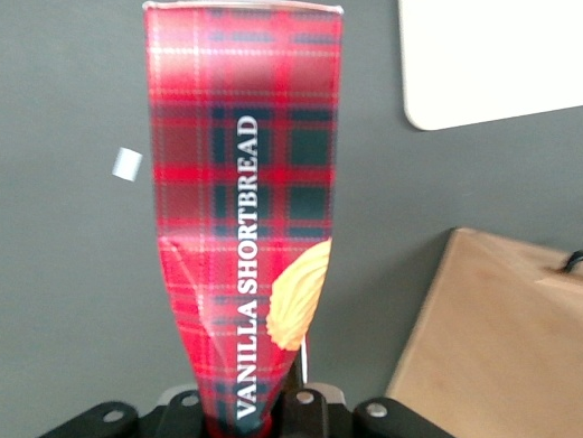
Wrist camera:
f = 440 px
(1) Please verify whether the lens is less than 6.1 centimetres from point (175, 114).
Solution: no
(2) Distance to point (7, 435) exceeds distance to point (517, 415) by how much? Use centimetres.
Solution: 21.9 centimetres
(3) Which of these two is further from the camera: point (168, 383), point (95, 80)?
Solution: point (168, 383)
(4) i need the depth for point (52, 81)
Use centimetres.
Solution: 49.3 centimetres
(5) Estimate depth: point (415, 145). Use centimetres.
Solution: 56.6 centimetres
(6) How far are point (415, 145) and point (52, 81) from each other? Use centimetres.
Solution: 44.7 centimetres
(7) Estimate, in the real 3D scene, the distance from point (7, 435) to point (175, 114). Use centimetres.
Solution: 77.7 centimetres
